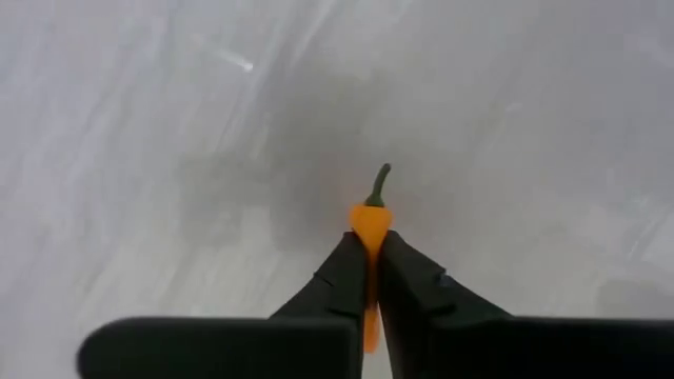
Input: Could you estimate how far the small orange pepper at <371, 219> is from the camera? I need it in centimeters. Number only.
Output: 9.7
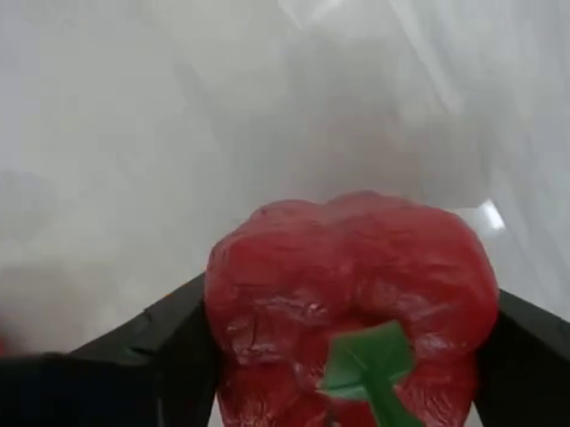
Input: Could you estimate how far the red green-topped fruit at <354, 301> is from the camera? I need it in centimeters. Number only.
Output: 7.4
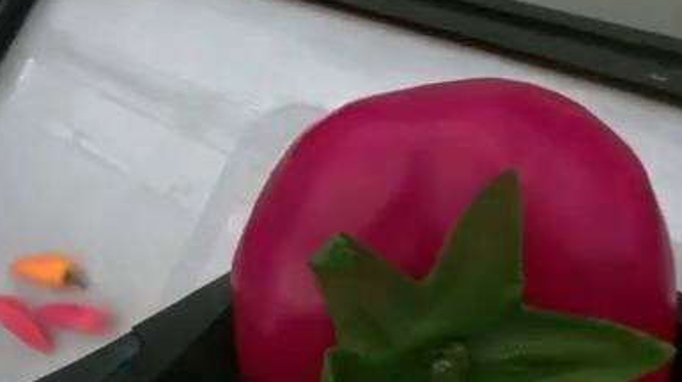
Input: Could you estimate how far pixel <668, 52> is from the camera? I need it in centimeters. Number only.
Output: 21.2
